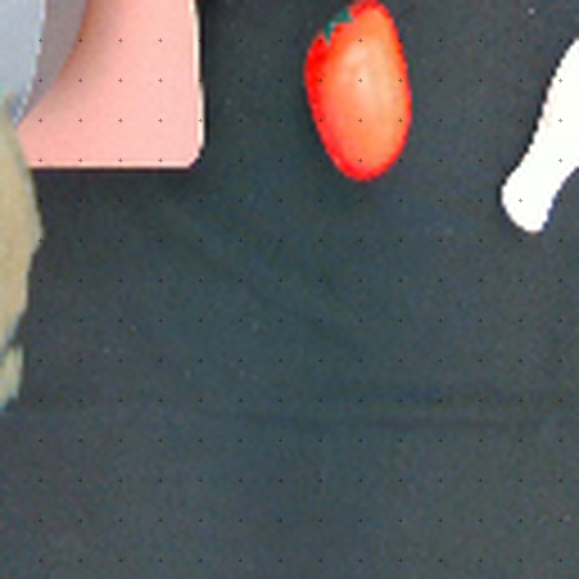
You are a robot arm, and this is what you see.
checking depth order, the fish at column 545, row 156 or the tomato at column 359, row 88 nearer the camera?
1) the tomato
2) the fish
1
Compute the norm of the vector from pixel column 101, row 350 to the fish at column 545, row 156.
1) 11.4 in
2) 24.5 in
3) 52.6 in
1
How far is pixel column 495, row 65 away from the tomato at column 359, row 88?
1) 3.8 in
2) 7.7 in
1
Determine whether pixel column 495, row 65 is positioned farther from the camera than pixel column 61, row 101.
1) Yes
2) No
1
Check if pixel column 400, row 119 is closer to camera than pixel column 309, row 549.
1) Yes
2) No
1
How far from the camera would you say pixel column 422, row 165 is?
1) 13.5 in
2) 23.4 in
1
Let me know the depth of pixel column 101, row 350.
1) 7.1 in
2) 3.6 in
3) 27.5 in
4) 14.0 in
4
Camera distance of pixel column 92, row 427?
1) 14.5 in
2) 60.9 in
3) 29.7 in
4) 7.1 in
1
